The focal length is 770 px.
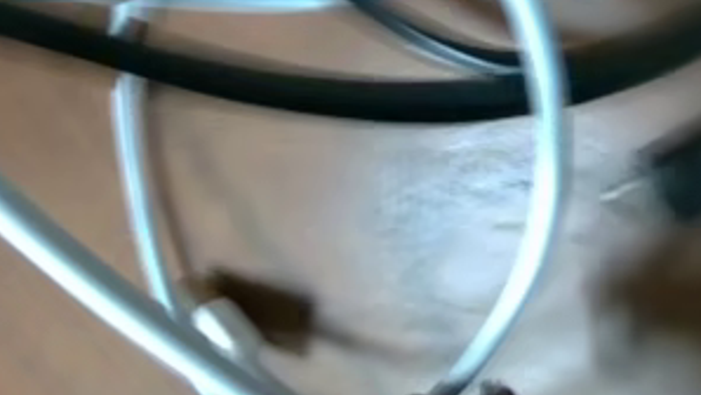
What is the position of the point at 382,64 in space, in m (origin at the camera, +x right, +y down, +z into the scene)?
(0.006, -0.022, 0.126)

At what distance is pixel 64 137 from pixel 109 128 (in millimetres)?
15

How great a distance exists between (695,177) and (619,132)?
0.01m

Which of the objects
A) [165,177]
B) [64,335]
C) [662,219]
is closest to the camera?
[662,219]

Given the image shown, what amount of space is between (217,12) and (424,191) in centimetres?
5.3

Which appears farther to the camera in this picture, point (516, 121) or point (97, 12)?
point (97, 12)

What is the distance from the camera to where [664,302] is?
10.6 cm

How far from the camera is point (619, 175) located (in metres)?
0.11

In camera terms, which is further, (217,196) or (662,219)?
(217,196)

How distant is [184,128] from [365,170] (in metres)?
0.04

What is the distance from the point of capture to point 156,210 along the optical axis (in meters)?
0.17

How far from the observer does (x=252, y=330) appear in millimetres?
155

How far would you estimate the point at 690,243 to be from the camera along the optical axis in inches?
4.04

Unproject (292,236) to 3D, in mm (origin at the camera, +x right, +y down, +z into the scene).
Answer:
(-10, 7, 145)

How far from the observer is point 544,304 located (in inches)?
4.62

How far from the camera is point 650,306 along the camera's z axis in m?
0.11

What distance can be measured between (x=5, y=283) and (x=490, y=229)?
0.445 feet

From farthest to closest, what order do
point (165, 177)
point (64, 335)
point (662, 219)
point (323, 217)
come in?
point (64, 335) → point (165, 177) → point (323, 217) → point (662, 219)

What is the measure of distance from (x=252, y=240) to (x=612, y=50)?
3.07 inches

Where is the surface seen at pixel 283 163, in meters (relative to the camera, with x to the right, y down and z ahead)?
(-0.012, -0.006, 0.143)

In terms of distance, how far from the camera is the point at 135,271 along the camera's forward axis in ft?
0.57

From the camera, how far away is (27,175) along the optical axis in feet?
0.62

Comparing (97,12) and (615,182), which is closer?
(615,182)
